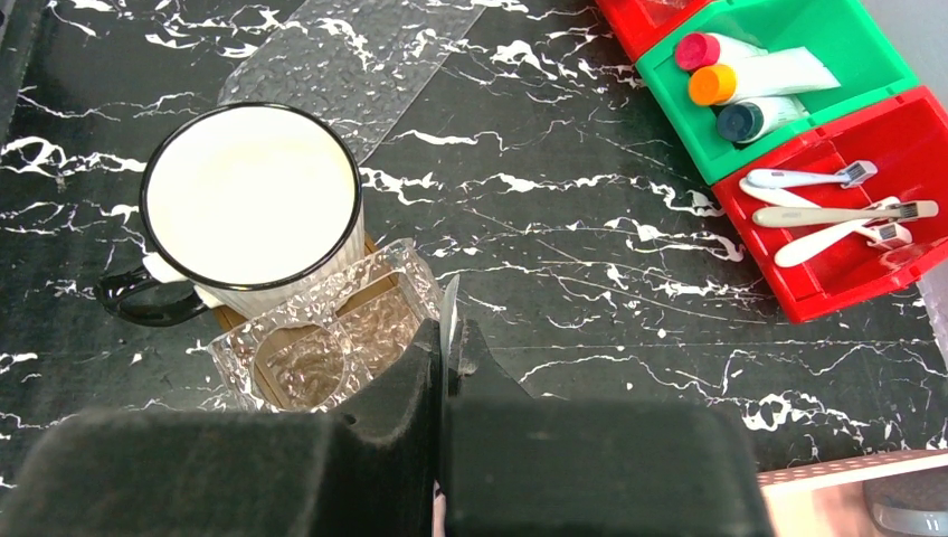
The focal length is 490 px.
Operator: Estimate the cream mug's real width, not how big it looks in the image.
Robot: ~8.7 cm
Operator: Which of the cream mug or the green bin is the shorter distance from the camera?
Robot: The cream mug
